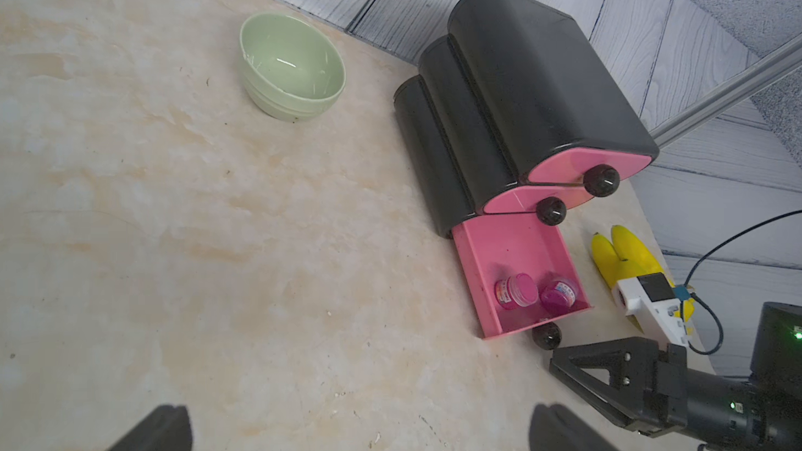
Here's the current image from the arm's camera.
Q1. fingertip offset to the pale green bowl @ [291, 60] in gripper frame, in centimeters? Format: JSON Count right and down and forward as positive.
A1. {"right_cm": -6.2, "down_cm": -3.4, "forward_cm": 37.2}

